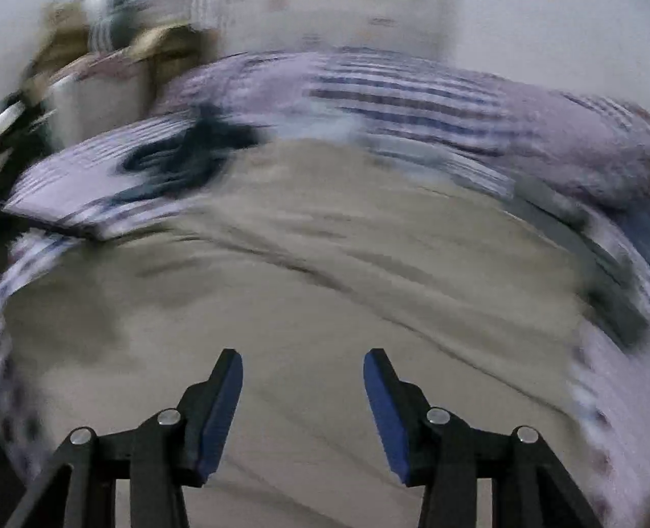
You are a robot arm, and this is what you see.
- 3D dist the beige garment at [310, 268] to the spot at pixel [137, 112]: 1.44m
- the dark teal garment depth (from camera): 0.48m
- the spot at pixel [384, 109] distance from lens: 0.76m
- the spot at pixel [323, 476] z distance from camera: 0.15m
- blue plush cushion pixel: No blue plush cushion in this image
